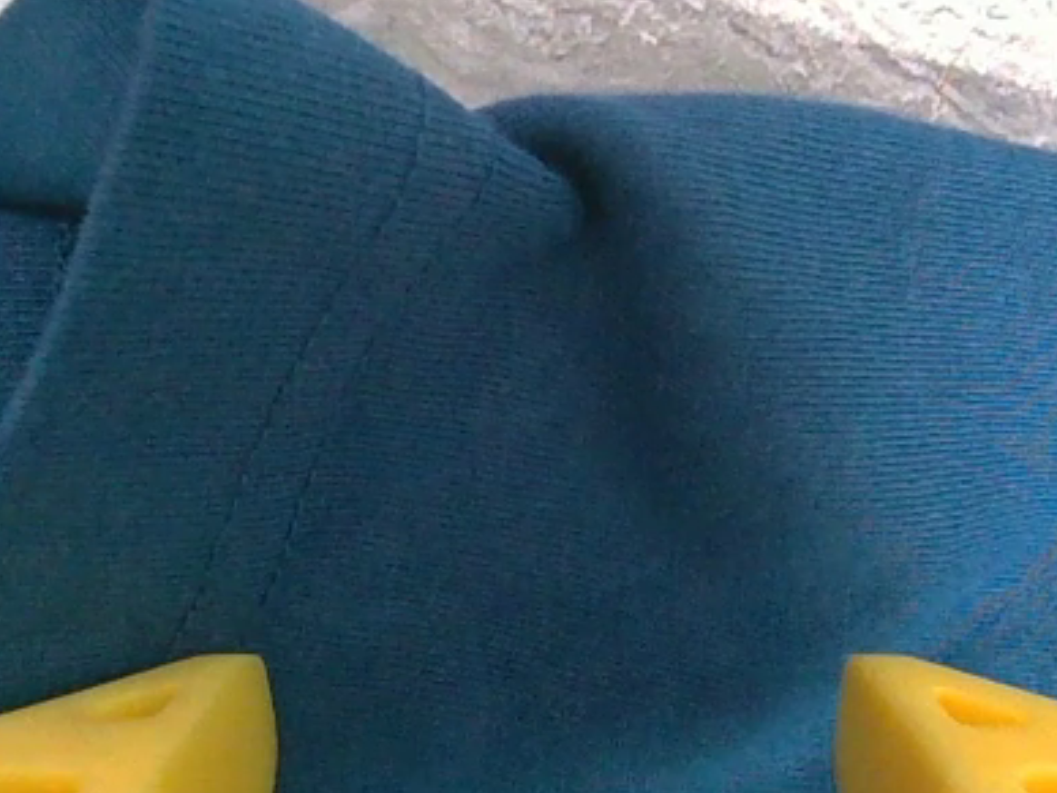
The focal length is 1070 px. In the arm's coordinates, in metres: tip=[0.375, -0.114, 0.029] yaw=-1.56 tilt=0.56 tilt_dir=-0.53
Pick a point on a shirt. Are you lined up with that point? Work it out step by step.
Shirt: at (745, 396)
Going straight down, the gripper lands at: (536, 697)
Offset right in the picture ≈ 0.018 m
Offset up in the picture ≈ 0.028 m
Picture right, in the arm's axes = (cos(yaw), sin(yaw)) = (cos(-1.56), sin(-1.56)) = (0.011, -1.000)
Picture up, in the arm's axes = (-sin(yaw), cos(yaw)) = (1.000, 0.011)
Move = offset right · picture right + offset up · picture up = 0.018 · (0.011, -1.000) + 0.028 · (1.000, 0.011) = (0.028, -0.018) m
New position = tip + move = (0.375, -0.114) + (0.028, -0.018) = (0.403, -0.132) m
Distance to move = √(0.028² + (-0.018)²) = 0.033 m
Lined up (within 0.02 m)? 0.033 ≥ 0.02, so no
